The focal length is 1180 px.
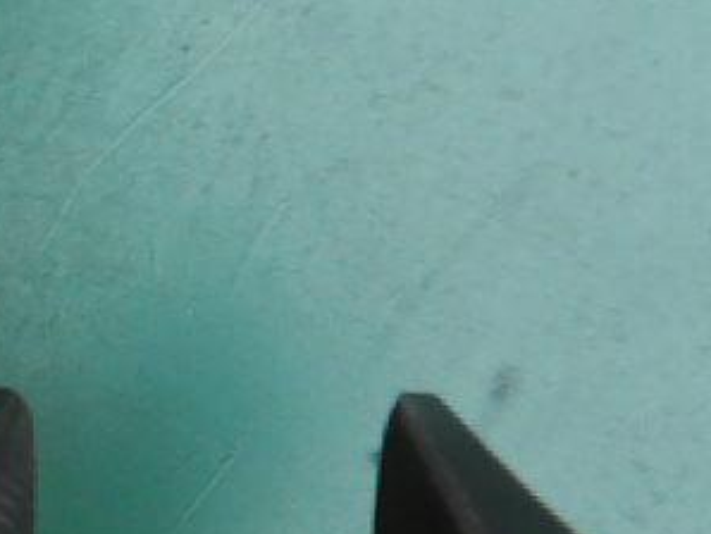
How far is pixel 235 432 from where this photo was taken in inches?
11.83

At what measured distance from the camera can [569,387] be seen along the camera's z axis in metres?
0.313

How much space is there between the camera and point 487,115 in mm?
313

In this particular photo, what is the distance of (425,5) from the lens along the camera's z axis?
1.022 feet

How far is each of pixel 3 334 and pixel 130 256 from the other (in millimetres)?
38

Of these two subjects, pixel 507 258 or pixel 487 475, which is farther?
pixel 507 258

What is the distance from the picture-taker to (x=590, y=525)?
12.29 inches

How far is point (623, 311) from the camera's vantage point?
0.315m

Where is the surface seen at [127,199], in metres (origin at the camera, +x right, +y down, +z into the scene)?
(-0.058, -0.017, 0.298)

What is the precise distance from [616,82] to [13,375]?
6.82 inches

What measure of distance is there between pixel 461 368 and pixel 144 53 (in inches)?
4.52

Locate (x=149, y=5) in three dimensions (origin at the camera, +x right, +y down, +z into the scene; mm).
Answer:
(-53, -68, 301)

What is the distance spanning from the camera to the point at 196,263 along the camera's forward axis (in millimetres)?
300

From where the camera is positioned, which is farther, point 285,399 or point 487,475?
point 285,399

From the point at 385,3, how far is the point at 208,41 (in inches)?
1.88

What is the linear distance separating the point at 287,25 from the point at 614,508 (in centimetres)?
14.7

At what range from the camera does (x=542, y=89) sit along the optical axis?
31.5 cm

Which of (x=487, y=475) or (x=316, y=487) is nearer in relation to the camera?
(x=487, y=475)

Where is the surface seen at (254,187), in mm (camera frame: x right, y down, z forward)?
(-26, -21, 303)

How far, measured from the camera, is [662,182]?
0.318 meters

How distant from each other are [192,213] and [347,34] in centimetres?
6.2
